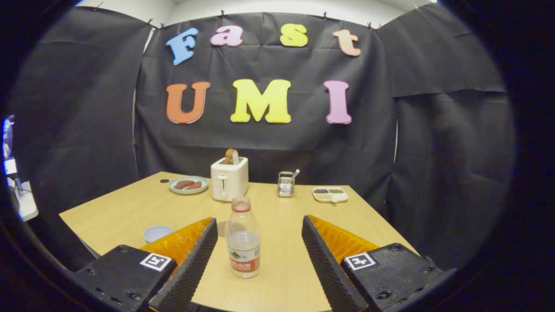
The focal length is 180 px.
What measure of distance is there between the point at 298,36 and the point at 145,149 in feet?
4.83

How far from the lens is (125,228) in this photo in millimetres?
365

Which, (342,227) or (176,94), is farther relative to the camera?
(176,94)

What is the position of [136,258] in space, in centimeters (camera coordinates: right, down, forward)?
(-7.3, 6.6, 5.5)

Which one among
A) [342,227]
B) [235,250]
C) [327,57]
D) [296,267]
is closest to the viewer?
[235,250]

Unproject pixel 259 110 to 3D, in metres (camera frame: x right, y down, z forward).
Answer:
(-0.102, -0.305, 0.998)

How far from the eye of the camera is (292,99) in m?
0.98

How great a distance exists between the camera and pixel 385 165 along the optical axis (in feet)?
3.19

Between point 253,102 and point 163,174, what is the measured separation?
0.75 metres

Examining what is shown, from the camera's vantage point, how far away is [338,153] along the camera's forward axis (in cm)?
99.5

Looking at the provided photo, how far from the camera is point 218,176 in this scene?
0.66 meters

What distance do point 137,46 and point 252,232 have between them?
5.780 feet

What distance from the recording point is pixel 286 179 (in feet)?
2.52

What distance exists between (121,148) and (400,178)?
188.6cm

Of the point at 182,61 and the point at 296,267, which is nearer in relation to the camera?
the point at 296,267

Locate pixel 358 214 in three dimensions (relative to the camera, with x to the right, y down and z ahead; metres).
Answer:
(0.295, 0.239, 0.551)

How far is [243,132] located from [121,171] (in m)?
0.97

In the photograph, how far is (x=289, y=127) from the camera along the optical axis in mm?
992

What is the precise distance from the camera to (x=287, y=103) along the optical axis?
98.5 cm

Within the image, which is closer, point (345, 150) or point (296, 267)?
point (296, 267)

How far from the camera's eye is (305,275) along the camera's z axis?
287mm

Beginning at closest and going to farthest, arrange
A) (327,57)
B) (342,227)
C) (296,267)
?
1. (296,267)
2. (342,227)
3. (327,57)

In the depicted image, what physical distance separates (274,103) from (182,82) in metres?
0.70
